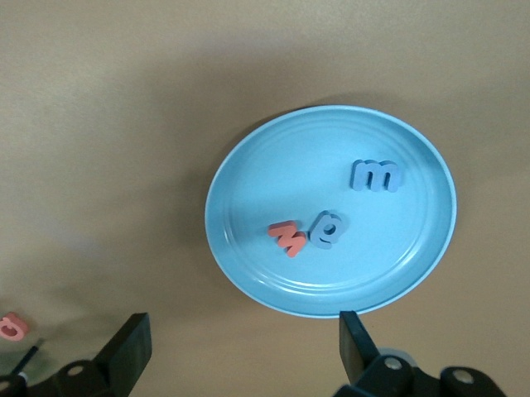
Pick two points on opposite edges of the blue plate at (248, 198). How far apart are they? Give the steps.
Real span: about 19.4 cm
Edges: (206, 232), (455, 190)
Span in the image = sqrt((455 - 206)^2 + (232 - 190)^2) = 253 px
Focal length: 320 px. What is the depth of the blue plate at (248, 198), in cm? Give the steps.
Depth = focal length * real span / span in the image = 320 * 19.4 / 253 = 24.5 cm
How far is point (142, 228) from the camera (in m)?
0.300
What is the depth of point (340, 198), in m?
0.268
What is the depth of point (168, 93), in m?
0.241
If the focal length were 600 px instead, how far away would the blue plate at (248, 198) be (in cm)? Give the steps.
Depth = focal length * real span / span in the image = 600 * 19.4 / 253 = 46.0 cm
